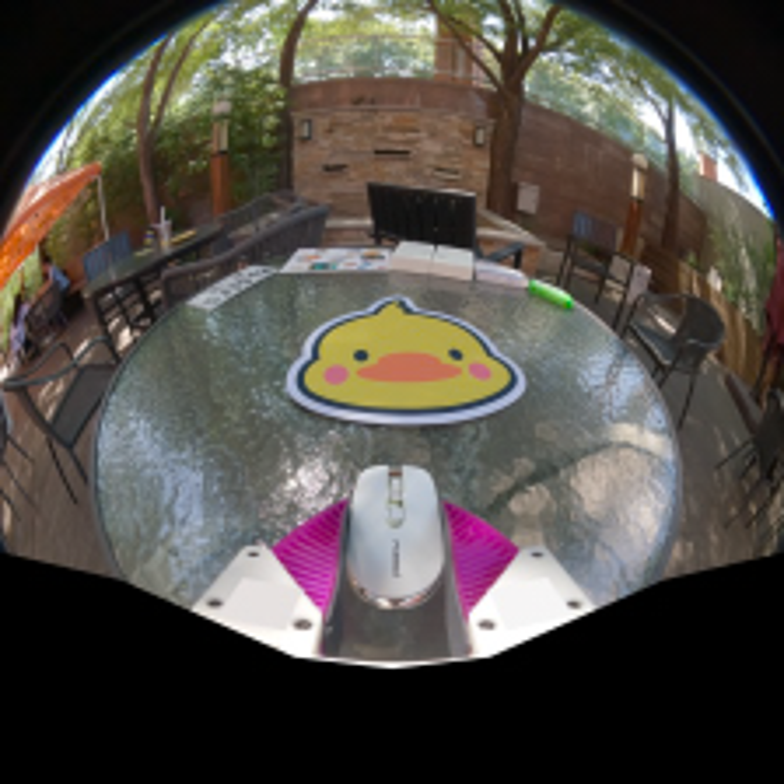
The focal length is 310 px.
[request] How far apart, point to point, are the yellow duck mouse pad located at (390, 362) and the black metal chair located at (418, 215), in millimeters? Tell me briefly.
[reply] I get 884 mm.
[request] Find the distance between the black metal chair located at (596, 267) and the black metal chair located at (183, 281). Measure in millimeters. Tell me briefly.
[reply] They're about 2697 mm apart.
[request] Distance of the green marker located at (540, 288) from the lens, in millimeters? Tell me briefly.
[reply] Maybe 499 mm.
